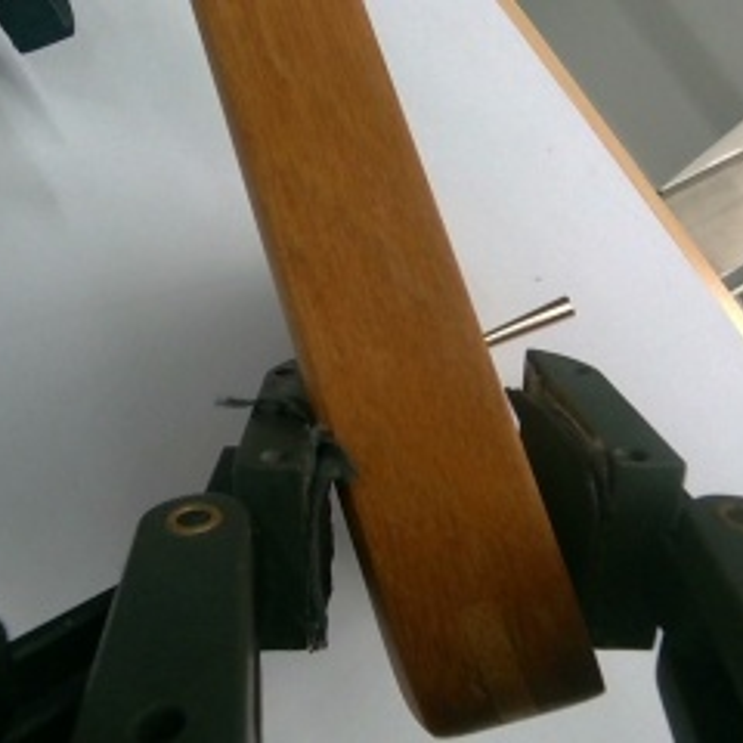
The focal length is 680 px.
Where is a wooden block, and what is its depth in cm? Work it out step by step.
Position in the image: (484, 626)
Opposite edges: (307, 377), (475, 321)
Span in pixels = √((475 − 307)² + (377 − 321)²) = 177 px
True span ≈ 2.2 cm
Distance = focal length × true span / span in pixels = 680 × 2.2 / 177 = 8.5 cm
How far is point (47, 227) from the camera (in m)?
0.214
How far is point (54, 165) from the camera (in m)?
0.225
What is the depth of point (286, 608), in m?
0.077
